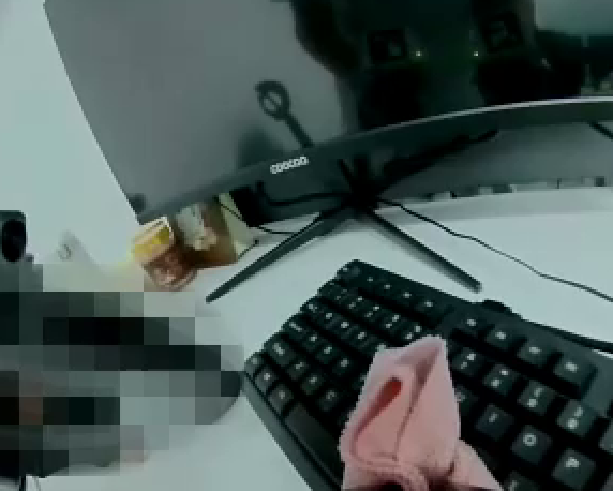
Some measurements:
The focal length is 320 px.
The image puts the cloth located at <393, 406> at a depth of 4.1 inches.
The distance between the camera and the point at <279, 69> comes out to 11.1 inches.
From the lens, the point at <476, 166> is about 12.9 inches away.
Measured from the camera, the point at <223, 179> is 14.8 inches away.
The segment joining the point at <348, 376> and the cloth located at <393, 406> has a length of 2.6 inches.
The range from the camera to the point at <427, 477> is 3.3 inches.
